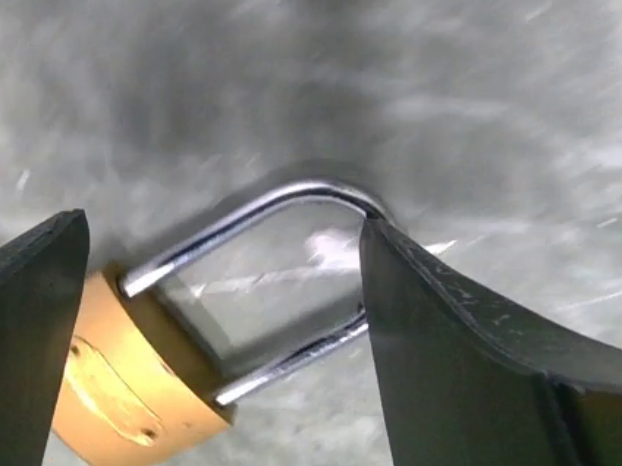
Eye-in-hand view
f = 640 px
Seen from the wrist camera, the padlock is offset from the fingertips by 1 in left.
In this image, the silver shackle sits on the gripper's right.
